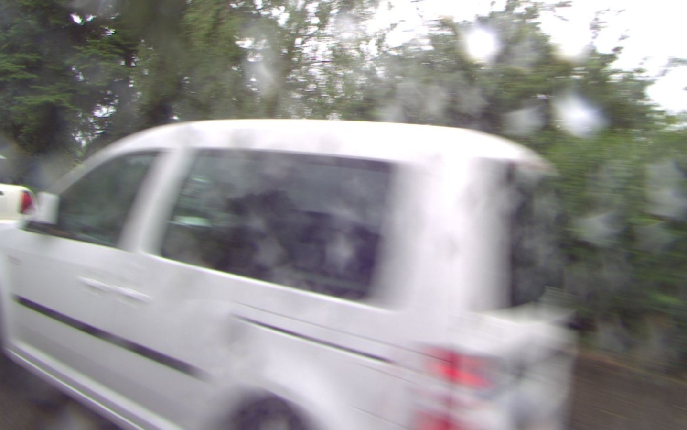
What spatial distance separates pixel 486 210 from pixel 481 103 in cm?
451

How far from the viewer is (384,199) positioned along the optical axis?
1.85 m

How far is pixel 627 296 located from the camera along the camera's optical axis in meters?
4.81

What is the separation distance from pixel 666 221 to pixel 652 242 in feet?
0.95

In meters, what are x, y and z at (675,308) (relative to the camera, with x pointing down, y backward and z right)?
(0.89, -4.37, 3.27)

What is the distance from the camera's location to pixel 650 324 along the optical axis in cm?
452

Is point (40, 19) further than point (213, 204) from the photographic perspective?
Yes

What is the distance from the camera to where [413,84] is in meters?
5.33

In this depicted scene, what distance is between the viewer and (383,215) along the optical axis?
5.79 ft

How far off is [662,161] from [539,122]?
145 inches

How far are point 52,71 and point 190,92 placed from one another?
4.25 meters

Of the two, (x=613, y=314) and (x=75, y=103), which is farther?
(x=75, y=103)

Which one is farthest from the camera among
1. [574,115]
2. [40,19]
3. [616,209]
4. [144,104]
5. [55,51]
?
[55,51]

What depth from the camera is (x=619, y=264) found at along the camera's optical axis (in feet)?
15.9

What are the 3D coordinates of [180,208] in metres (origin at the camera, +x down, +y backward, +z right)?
(-0.03, -2.53, -0.84)

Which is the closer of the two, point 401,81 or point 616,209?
point 616,209

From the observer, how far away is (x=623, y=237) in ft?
15.4

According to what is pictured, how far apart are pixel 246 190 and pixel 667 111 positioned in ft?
24.6

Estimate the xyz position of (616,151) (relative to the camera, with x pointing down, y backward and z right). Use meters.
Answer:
(-0.70, -5.15, 3.15)

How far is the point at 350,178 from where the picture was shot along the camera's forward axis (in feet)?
6.41

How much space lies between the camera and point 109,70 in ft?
35.2

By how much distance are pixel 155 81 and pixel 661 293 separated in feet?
33.2

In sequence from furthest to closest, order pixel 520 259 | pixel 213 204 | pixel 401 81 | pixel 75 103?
pixel 75 103, pixel 401 81, pixel 520 259, pixel 213 204
